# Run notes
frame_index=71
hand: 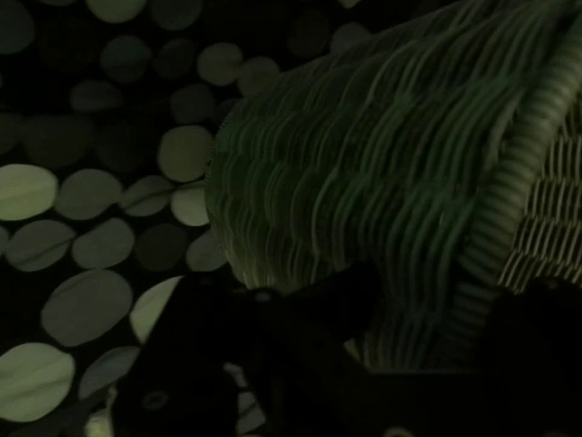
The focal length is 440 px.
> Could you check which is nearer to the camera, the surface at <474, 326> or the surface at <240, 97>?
the surface at <474, 326>
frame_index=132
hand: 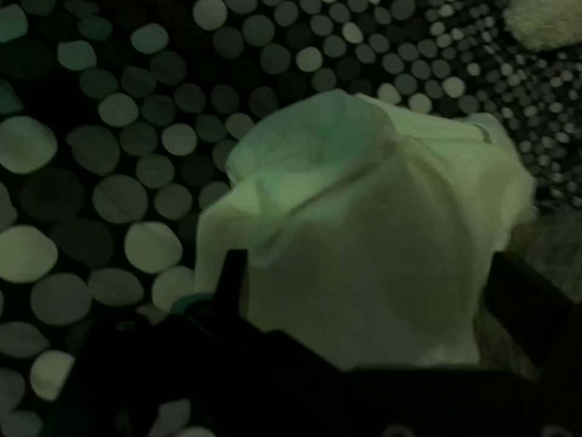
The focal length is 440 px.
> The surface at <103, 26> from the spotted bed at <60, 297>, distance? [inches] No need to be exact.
around 9 in
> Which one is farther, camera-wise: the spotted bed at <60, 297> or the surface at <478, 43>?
the surface at <478, 43>
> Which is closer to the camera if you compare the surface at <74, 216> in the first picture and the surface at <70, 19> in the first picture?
the surface at <70, 19> in the first picture
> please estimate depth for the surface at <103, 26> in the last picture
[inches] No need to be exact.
around 15 in
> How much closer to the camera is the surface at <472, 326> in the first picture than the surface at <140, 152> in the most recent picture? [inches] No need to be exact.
10 in
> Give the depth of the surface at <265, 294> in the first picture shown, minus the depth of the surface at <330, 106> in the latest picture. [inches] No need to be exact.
-9 in
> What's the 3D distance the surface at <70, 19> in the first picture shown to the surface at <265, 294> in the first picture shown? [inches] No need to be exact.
around 12 in
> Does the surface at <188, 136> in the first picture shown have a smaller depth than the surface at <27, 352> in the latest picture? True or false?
false
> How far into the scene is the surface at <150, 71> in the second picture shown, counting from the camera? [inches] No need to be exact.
around 15 in
